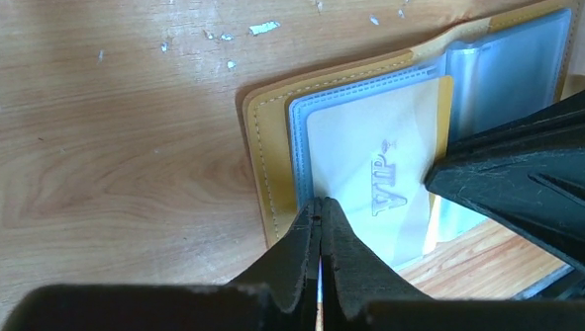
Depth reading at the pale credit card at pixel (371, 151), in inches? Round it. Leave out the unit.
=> 6
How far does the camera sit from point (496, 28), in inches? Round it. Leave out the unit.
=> 6
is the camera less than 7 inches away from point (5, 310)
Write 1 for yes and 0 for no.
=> 1
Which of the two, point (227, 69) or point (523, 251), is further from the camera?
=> point (523, 251)
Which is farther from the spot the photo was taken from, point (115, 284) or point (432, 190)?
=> point (432, 190)
